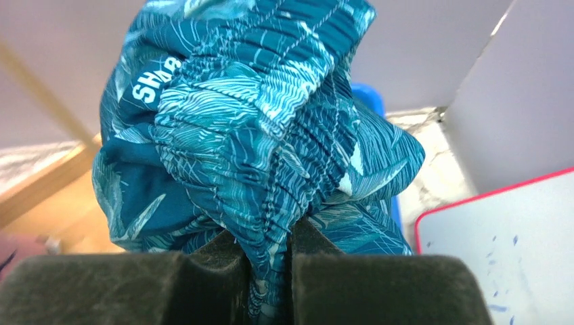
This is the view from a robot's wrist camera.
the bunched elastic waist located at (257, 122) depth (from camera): 8.3 centimetres
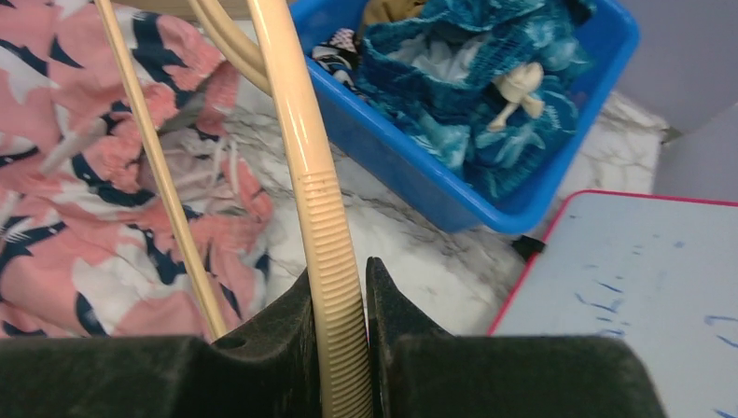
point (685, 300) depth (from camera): 36.1 centimetres
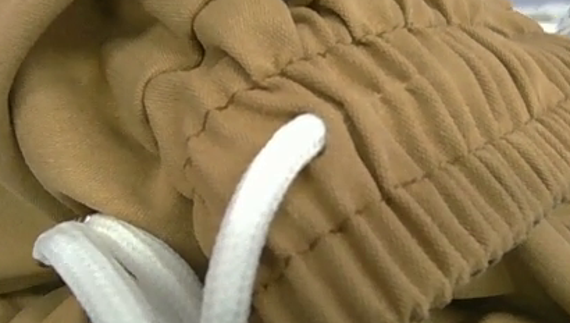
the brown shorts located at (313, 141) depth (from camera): 8.0 centimetres
